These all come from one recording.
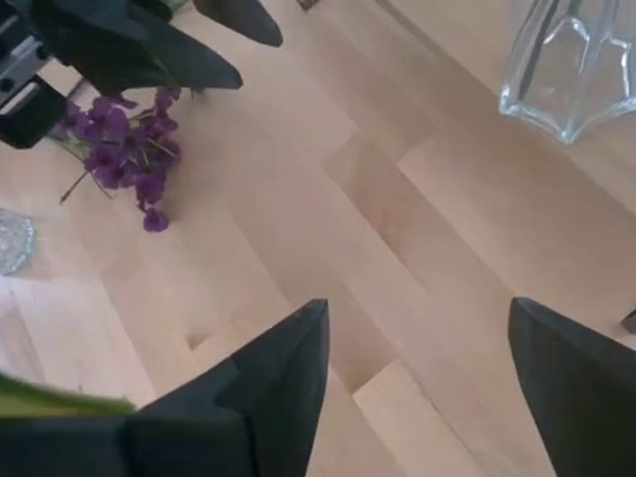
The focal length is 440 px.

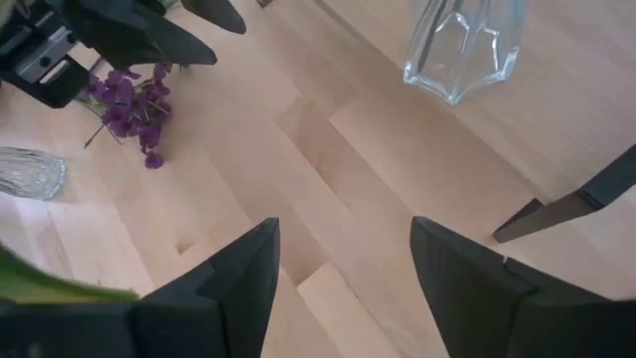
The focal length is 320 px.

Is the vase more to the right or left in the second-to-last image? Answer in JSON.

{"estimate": "right"}

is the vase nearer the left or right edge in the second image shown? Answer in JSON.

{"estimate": "right"}

